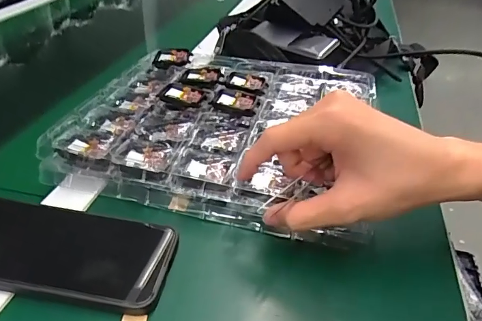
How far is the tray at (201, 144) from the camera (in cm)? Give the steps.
Edge pixels: (42, 135), (316, 190)
True size ≈ 28.9 cm
Apparent size = √((316 − 42)² + (190 − 135)²) = 279 px
Focal length ≈ 410 px
Depth = focal length × true size ÷ apparent size = 410 × 28.9 ÷ 279 = 42.5 cm
